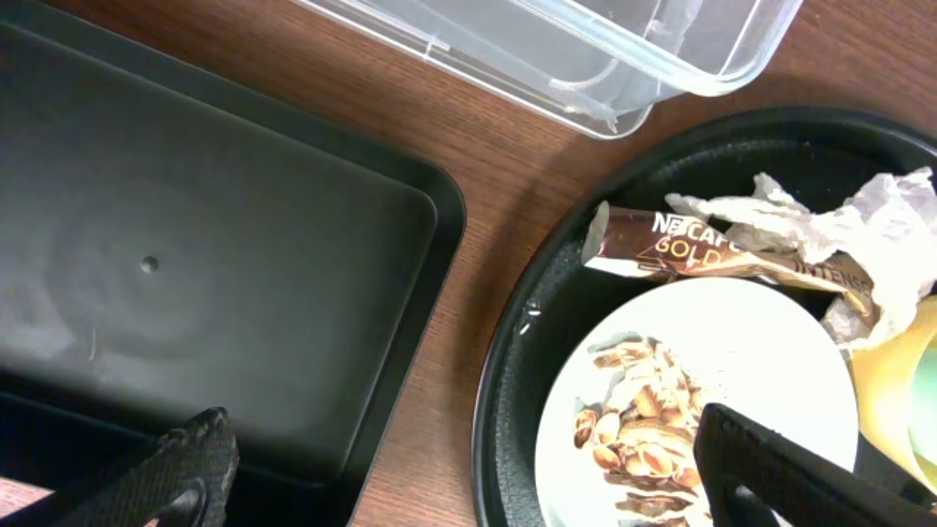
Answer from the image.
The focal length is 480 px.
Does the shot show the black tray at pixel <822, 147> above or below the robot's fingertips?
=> above
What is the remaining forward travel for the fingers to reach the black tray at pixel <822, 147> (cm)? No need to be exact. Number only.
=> 21
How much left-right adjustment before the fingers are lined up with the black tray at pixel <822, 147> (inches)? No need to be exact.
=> 8 right
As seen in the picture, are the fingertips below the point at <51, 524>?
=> no
